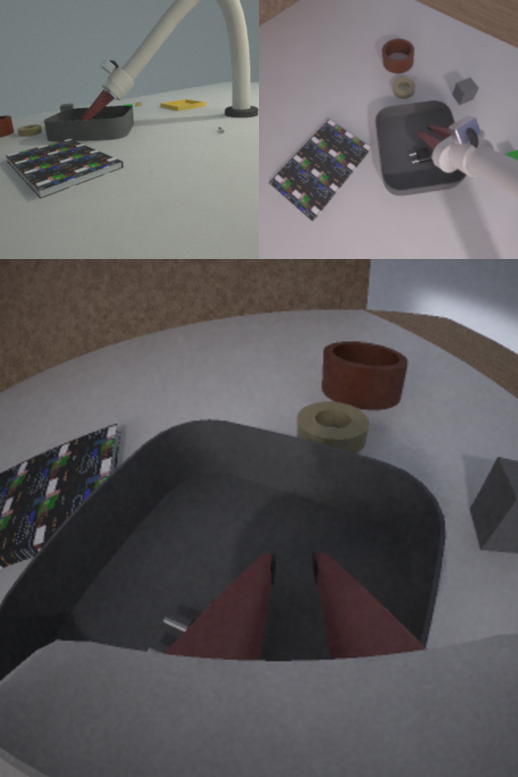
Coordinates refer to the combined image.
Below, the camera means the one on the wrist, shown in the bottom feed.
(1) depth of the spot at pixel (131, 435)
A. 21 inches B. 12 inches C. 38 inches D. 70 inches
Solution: B. 12 inches
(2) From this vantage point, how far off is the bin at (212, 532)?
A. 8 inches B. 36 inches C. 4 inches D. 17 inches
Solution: A. 8 inches
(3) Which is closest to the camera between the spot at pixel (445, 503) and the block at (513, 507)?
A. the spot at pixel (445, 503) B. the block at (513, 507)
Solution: B. the block at (513, 507)
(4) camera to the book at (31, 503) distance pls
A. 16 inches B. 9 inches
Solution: B. 9 inches
